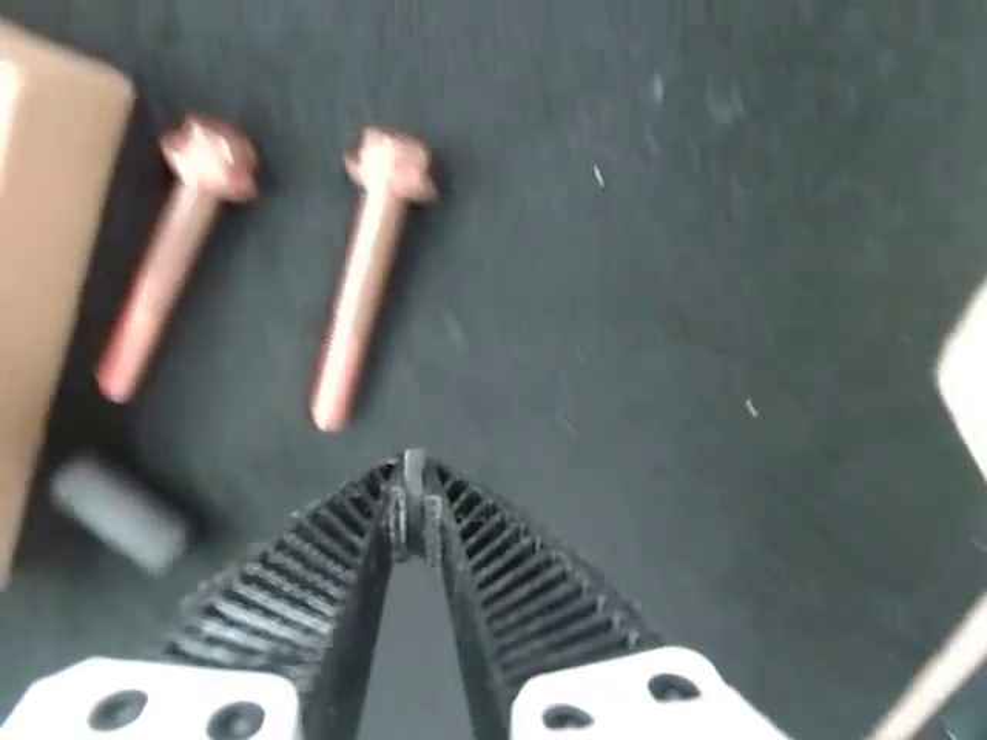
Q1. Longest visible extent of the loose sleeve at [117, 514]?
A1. 1.5 inches.

